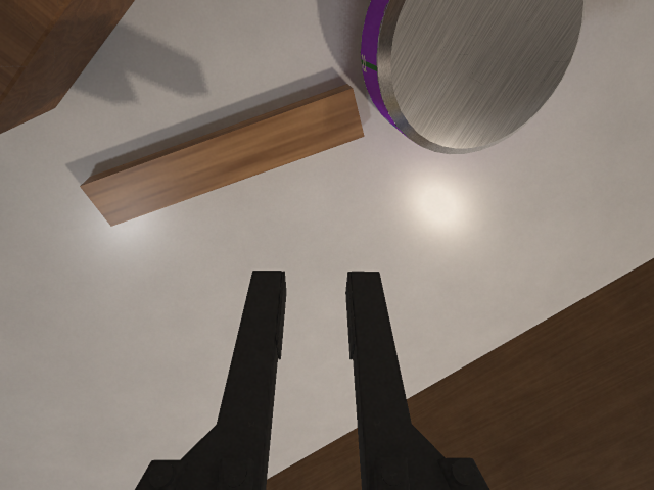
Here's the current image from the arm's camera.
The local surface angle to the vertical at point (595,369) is 0 degrees.
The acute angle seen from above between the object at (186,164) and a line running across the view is 17 degrees.
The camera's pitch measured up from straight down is 34 degrees.
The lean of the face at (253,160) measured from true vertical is 90 degrees.
